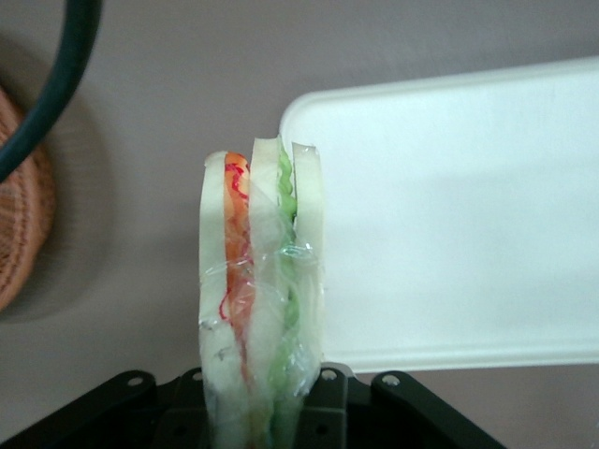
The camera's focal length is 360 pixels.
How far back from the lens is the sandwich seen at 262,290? about 11.8 centimeters
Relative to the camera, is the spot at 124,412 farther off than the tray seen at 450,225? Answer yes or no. no
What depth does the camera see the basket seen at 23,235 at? about 30.4 centimeters
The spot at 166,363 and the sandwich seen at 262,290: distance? about 32.6 centimeters
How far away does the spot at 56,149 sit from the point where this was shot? about 34.7 centimeters
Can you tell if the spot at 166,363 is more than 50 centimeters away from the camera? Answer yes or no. no
